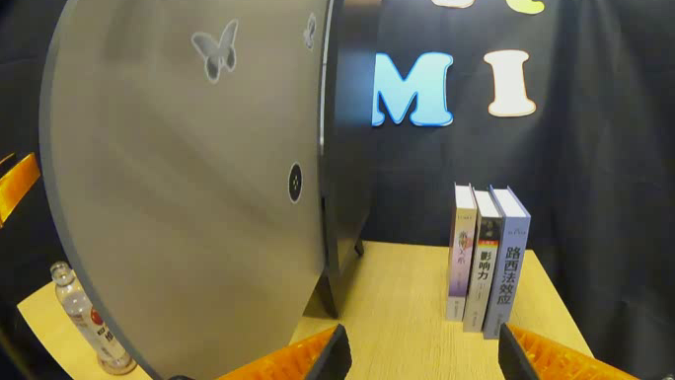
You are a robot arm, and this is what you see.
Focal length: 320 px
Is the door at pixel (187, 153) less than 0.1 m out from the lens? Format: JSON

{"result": false}

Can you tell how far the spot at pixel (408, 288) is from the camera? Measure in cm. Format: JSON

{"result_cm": 57.2}

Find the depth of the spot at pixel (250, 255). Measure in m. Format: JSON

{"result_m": 0.248}

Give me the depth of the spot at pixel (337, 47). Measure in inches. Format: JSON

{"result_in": 14.3}

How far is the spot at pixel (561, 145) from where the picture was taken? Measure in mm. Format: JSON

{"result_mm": 820}

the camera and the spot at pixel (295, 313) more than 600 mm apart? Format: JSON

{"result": false}

